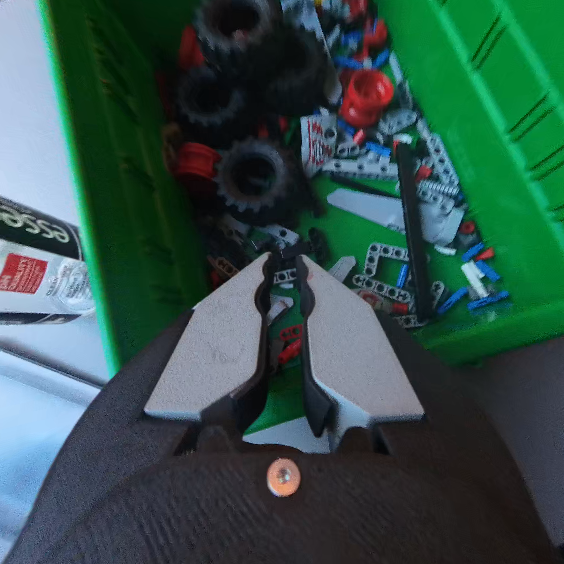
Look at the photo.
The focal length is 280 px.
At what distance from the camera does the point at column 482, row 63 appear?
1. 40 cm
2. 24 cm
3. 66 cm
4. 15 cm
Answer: 4.
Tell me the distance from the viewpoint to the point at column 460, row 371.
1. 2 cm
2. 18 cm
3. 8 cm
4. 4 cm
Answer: 2.
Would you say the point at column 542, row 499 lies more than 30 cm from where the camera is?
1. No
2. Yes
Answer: 1.
